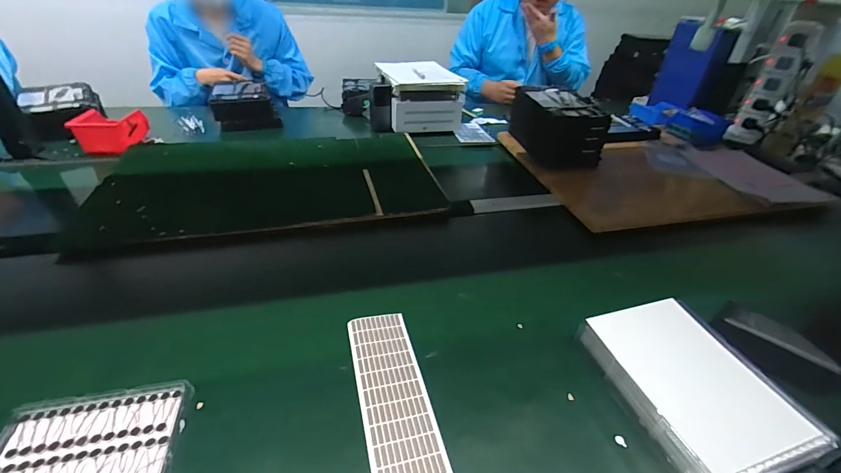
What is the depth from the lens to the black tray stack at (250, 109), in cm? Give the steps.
Edges: (209, 106), (274, 106)
Real span across the line of sight ≈ 19.3 cm
Span in the image = 274 - 209 = 65 px
Focal length ≈ 370 px
Distance = focal length × real span / span in the image = 370 × 19.3 / 65 = 109.9 cm
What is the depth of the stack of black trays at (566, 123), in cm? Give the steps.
Edges: (508, 127), (609, 127)
Real span across the line of sight ≈ 27.3 cm
Span in the image = 609 - 508 = 101 px
Distance = focal length × real span / span in the image = 370 × 27.3 / 101 = 100.0 cm
